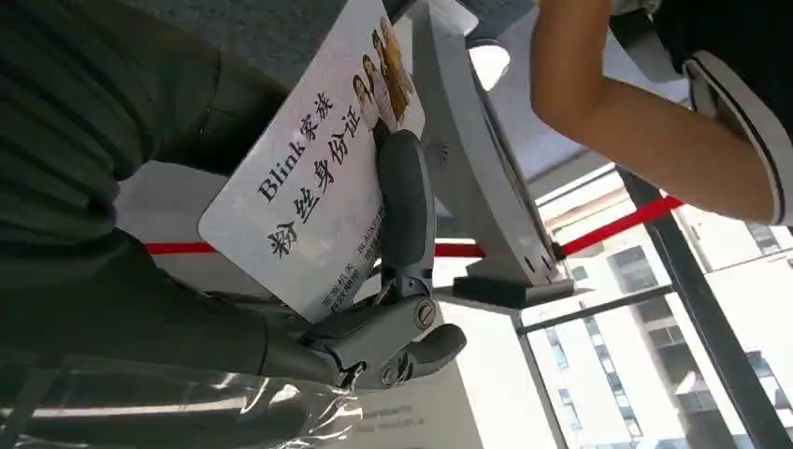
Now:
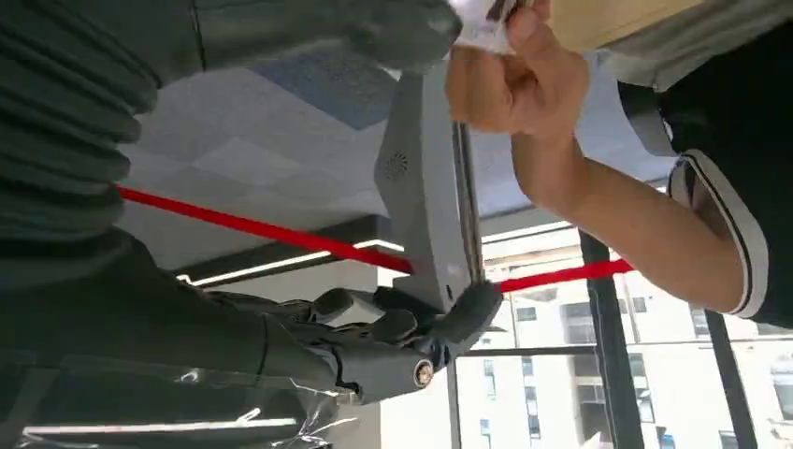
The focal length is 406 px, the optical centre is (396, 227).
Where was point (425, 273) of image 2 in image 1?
[498, 252]
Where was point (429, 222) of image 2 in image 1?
[485, 198]
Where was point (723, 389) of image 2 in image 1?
out of view
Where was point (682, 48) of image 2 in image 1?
out of view
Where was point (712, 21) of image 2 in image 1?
out of view
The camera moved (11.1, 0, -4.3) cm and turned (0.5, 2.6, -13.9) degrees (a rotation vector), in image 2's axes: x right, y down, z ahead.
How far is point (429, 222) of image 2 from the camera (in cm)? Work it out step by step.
In image 1: (485, 198)
Lens distortion: small
Without the rotation = (485, 198) rotated by (-0.5, -2.6, 13.9) degrees = (470, 222)
Disparity in x = 470 − 429 = 41 px
Pixels from centre = 470 − 396 = 74 px
Depth = (focal length × move right − pixels from centre × move ahead) ÷ disparity = (406 × 11.1 − 74 × (-4.3)) ÷ 41 = (4506.6 − (-318.2)) ÷ 41 = 4824.8 ÷ 41 = 117.7 cm
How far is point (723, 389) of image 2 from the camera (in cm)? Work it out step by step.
In image 1: out of view, so can't triangulate
Estimated depth ≈ 245.1 cm
